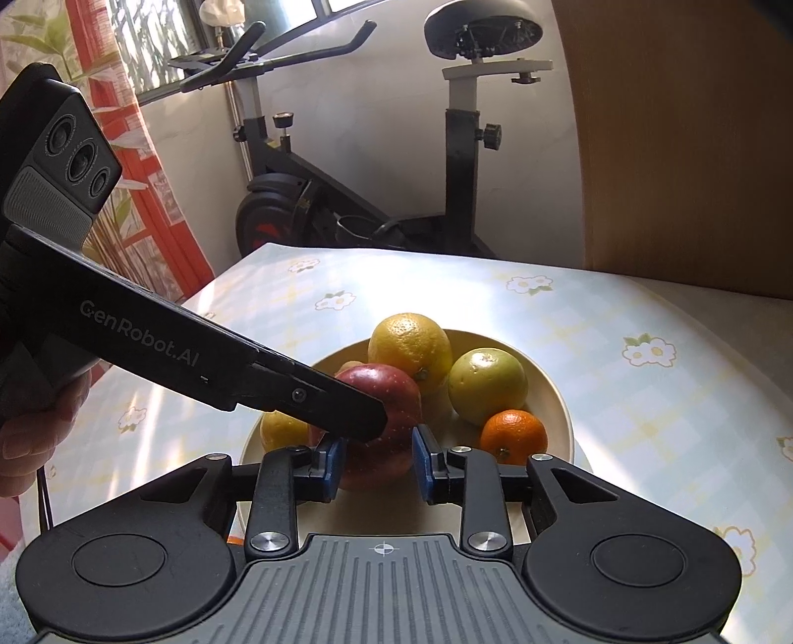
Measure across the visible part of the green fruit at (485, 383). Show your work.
Real size: about 4.6 cm
Edges: (449, 399), (523, 367)
Apparent size = sqrt((523 - 449)^2 + (399 - 367)^2) = 81 px
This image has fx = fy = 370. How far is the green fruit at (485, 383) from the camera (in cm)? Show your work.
Depth = focal length * real size / apparent size = 370 * 4.6 / 81 = 21.0 cm
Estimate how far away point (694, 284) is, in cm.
27.9
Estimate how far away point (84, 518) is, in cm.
5.1
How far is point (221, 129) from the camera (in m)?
1.114
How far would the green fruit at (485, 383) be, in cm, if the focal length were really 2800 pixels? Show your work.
Depth = focal length * real size / apparent size = 2800 * 4.6 / 81 = 159.0 cm
